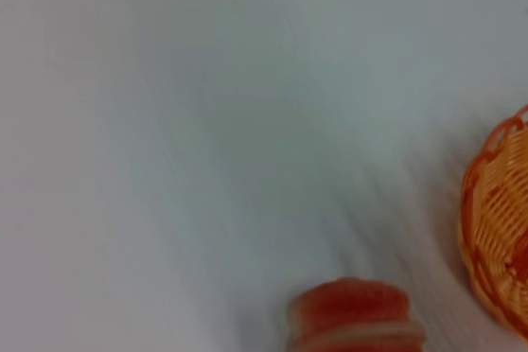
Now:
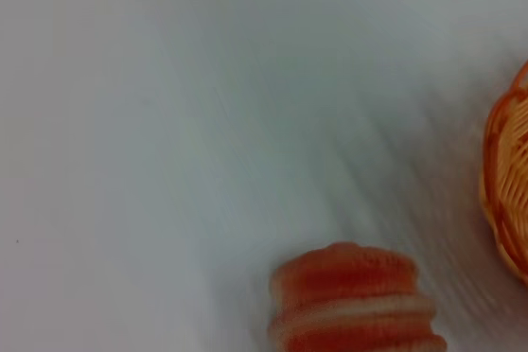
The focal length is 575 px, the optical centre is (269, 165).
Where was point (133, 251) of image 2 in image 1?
[171, 282]
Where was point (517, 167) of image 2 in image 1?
[486, 218]
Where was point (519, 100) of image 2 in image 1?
[487, 161]
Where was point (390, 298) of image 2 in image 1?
[392, 323]
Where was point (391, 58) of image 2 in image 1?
[380, 121]
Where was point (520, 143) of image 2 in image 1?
[489, 197]
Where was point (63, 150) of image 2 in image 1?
[111, 194]
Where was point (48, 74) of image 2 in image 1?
[97, 128]
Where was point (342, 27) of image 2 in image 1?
[339, 95]
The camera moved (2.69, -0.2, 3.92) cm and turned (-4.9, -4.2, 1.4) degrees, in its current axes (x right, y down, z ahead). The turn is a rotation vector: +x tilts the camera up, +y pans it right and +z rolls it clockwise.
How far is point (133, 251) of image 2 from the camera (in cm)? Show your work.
In image 1: (171, 282)
Lens distortion: small
Corrected for the turn = (171, 282) rotated by (4.9, 4.2, -1.4) degrees = (217, 232)
Parallax in x = 217 - 133 = 84 px
Pixels from centre = 217 - 269 = -52 px
Depth = (focal length * move right - pixels from centre * move ahead) / parallax = (575 * 2.69 - (-52) * 3.92) / 84 = (1546.75 - (-203.84)) / 84 = 1750.59 / 84 = 20.8 cm
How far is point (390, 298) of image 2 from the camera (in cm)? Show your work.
In image 1: (392, 323)
Lens distortion: small
Corrected for the turn = (392, 323) rotated by (4.9, 4.2, -1.4) degrees = (437, 270)
Parallax in x = 437 - 390 = 47 px
Pixels from centre = 437 - 269 = 168 px
Depth = (focal length * move right - pixels from centre * move ahead) / parallax = (575 * 2.69 - 168 * 3.92) / 47 = (1546.75 - 658.56) / 47 = 888.19 / 47 = 18.9 cm
